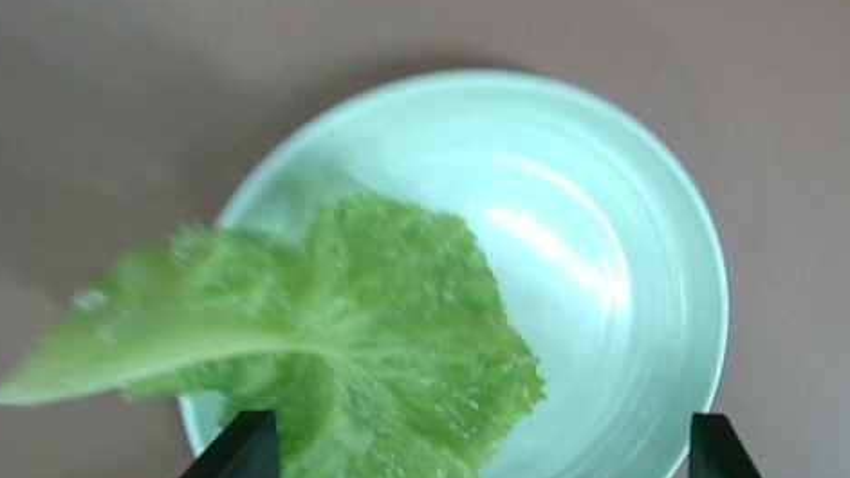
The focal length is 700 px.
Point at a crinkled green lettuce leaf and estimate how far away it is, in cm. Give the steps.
Pixel: (369, 370)
Endpoints: (123, 256), (496, 451)
Apparent size = √((496 - 123)² + (451 - 256)²) = 421 px
Real size ≈ 14.8 cm
Depth = focal length × real size / apparent size = 700 × 14.8 / 421 = 24.6 cm
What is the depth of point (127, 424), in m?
0.246
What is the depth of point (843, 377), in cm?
33.1
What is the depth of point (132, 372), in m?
0.195
